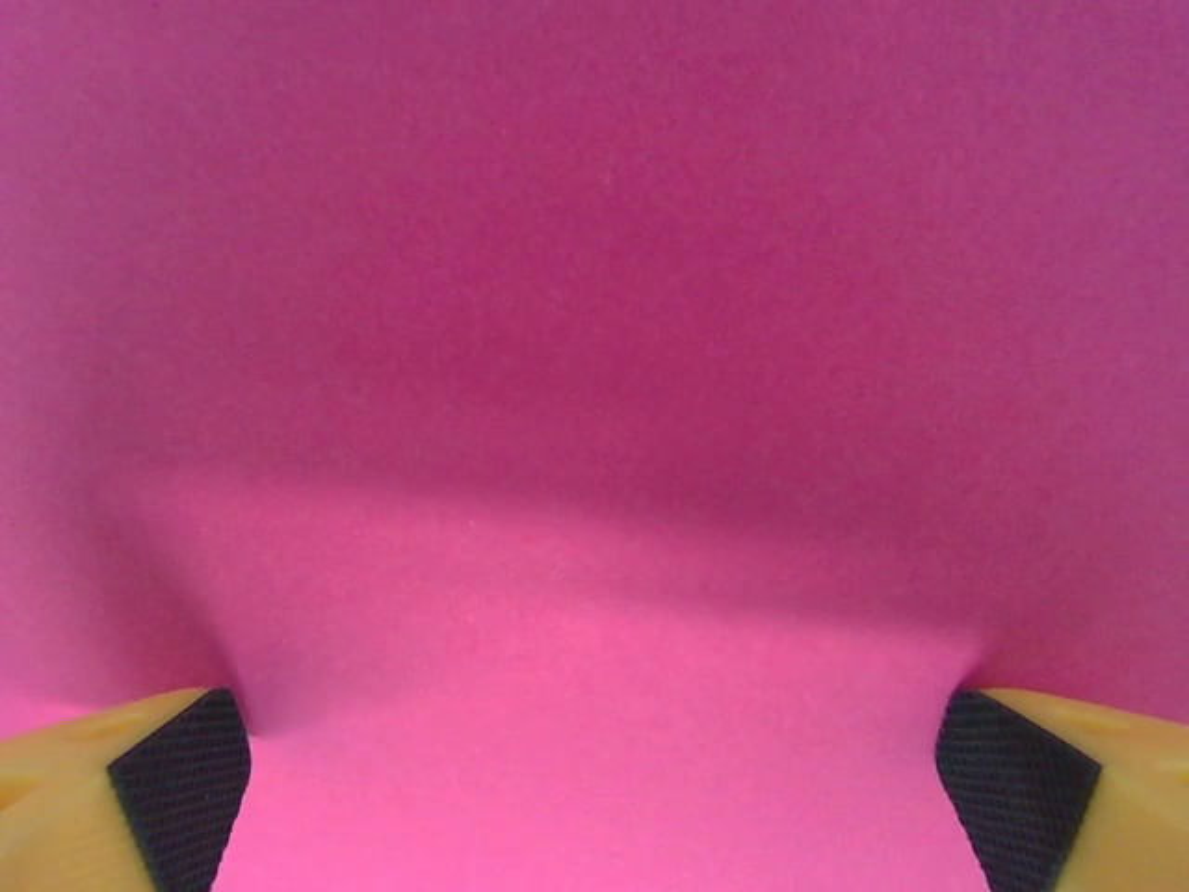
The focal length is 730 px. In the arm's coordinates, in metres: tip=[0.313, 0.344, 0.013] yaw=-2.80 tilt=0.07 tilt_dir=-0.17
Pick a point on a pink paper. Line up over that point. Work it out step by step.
Pink paper: at (587, 400)
Going straight down, the gripper lands at: (597, 721)
Gap right in the picture ≈ 0.000 m
Gap up in the picture ≈ 0.045 m
Picture right, in the arm's axes = (cos(yaw), sin(yaw)) = (cos(-2.80), sin(-2.80)) = (-0.942, -0.335)
Picture up, in the arm's axes = (-sin(yaw), cos(yaw)) = (0.335, -0.942)
Move = gap right × picture right + gap up × picture up = 0.000 × (-0.942, -0.335) + 0.045 × (0.335, -0.942) = (0.015, -0.042) m
Goal = tip + move = (0.313, 0.344) + (0.015, -0.042) = (0.328, 0.302) m
Length of the move = √(0.015² + (-0.042)²) = 0.045 m
Lined up before the move (within 0.02 m)? 0.045 ≥ 0.02, so no
